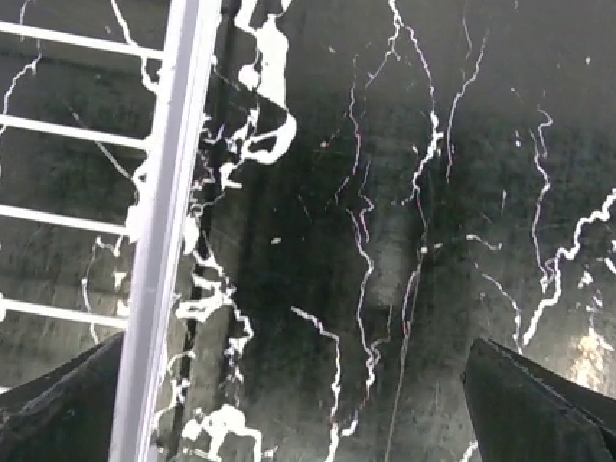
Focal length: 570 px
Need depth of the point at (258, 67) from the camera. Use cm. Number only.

20.9

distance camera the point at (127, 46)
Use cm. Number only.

21.0

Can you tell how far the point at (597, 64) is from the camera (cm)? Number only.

20.6

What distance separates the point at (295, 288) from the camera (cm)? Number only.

21.0

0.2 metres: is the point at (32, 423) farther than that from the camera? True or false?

false

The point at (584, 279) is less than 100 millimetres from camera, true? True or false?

false

